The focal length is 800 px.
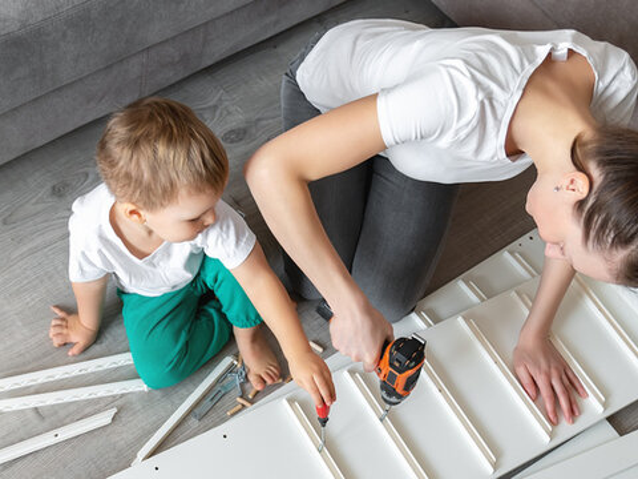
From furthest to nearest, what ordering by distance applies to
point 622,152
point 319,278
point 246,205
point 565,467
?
1. point 246,205
2. point 565,467
3. point 319,278
4. point 622,152

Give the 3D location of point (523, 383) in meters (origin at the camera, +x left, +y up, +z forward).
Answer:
(-0.34, -0.24, 1.36)

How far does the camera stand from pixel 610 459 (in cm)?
141

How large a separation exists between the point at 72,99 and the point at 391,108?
32.5 inches

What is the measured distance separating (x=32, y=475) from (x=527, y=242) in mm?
1022

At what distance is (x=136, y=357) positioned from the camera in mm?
1388

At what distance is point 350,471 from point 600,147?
0.61m

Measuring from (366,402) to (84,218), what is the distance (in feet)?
1.71

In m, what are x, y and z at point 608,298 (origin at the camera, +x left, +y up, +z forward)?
(-0.53, -0.11, 1.49)

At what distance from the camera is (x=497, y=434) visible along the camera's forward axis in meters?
1.31

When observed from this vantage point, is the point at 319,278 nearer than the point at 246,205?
Yes

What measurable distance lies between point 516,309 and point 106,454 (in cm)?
76

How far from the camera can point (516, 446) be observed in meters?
1.31

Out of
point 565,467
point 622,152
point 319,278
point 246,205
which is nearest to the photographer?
point 622,152

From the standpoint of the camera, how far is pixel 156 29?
1534 millimetres

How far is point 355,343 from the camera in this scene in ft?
3.67

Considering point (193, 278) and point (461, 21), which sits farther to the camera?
point (461, 21)

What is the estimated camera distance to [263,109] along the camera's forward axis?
1.83m

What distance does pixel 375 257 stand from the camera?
1457 mm

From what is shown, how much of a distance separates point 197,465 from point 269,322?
236mm

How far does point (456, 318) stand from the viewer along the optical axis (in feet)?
4.64

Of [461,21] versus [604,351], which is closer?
[604,351]

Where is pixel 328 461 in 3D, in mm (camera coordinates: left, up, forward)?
(-15, -334, 1216)
